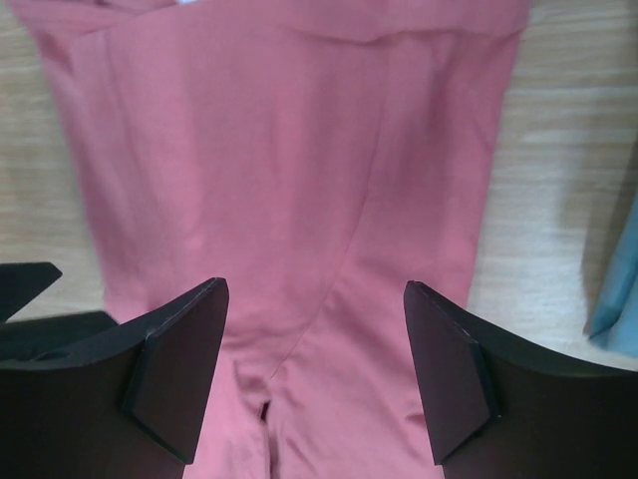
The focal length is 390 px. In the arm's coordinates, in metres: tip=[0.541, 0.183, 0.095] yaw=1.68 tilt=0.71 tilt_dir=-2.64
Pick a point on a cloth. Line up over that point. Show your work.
Cloth: at (289, 149)
Going straight down, the gripper lands at: (355, 244)
Error right in the image ≈ -0.036 m
Error up in the image ≈ 0.051 m
Image right, in the arm's axes = (cos(yaw), sin(yaw)) = (cos(1.68), sin(1.68)) = (-0.109, 0.994)
Image up, in the arm's axes = (-sin(yaw), cos(yaw)) = (-0.994, -0.109)
Move = error right × image right + error up × image up = -0.036 × (-0.109, 0.994) + 0.051 × (-0.994, -0.109) = (-0.047, -0.041) m
Goal = tip + move = (0.541, 0.183) + (-0.047, -0.041) = (0.494, 0.142) m
Distance to move = √((-0.047)² + (-0.041)²) = 0.062 m
Lined up before moving (within 0.02 m)? 0.062 ≥ 0.02, so no
